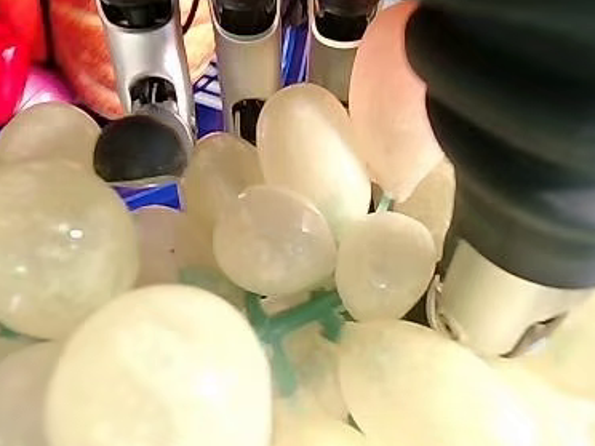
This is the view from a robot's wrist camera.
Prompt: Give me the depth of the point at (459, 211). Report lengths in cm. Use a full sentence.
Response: The z-distance from the camera to the point at (459, 211) is 8.0 cm.

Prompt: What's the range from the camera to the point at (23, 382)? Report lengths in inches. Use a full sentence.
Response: The point at (23, 382) sits 3.4 in from the camera.

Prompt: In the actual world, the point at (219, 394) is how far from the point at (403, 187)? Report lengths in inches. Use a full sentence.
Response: The point at (219, 394) and the point at (403, 187) sit about 2.2 in from each other.

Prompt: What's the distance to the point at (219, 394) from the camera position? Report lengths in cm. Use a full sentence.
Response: From the lens, the point at (219, 394) is about 7.9 cm away.

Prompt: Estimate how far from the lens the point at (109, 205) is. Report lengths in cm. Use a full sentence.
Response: In camera coordinates, the point at (109, 205) has a depth of 8.7 cm.

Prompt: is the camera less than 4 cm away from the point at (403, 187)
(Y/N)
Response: N

